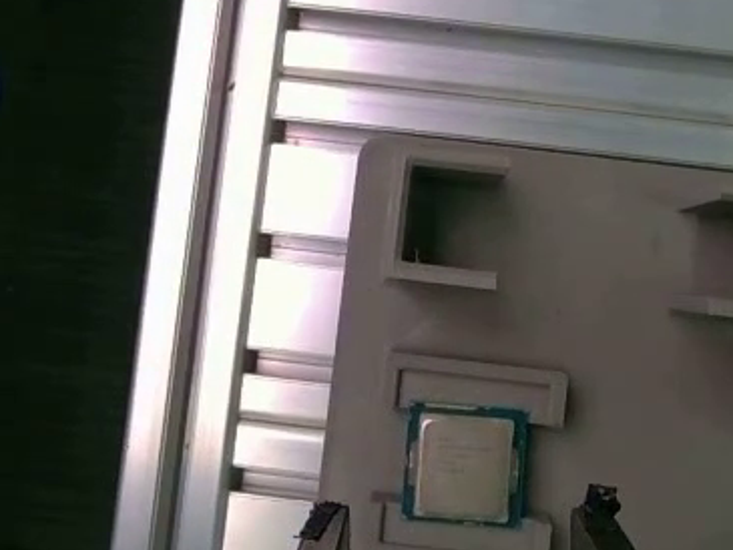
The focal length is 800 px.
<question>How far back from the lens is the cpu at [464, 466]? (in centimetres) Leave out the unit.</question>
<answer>25</answer>
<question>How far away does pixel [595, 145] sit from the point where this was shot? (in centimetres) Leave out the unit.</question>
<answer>27</answer>
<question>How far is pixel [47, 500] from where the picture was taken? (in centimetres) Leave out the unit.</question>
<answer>116</answer>
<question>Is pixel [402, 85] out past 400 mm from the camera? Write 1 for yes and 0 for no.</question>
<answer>0</answer>
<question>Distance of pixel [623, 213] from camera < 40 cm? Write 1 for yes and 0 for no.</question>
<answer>1</answer>
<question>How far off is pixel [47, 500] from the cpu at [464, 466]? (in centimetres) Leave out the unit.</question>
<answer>106</answer>
